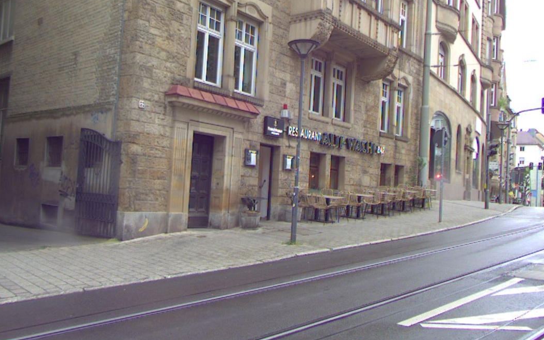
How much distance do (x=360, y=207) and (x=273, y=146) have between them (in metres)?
5.00

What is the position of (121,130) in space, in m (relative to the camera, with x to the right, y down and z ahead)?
(-3.19, -0.80, 10.49)

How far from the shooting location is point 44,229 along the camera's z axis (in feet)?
38.1

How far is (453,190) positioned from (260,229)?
65.9 feet

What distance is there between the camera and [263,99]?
559 inches

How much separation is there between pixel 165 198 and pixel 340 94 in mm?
9061

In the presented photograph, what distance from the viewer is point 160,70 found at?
11.1m

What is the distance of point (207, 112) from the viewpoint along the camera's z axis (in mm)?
12333

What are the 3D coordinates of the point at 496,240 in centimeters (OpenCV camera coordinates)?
(500, 151, 1221)

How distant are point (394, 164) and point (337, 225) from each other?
918 centimetres

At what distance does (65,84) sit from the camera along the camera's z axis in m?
12.3

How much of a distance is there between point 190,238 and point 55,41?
6488 millimetres

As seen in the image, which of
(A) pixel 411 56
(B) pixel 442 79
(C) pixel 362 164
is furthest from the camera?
(B) pixel 442 79

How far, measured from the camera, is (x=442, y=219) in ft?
55.8

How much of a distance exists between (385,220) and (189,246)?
757 cm

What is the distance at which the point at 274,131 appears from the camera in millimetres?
14500

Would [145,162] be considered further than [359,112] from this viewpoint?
No

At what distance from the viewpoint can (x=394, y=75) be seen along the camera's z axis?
842 inches

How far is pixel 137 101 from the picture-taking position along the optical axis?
10.6 meters

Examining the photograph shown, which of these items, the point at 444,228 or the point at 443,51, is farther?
the point at 443,51

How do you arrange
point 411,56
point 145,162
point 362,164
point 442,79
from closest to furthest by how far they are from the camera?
point 145,162 < point 362,164 < point 411,56 < point 442,79

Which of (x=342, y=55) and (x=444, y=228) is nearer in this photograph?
(x=444, y=228)

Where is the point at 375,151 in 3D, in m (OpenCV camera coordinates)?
(3.90, -0.69, 20.16)
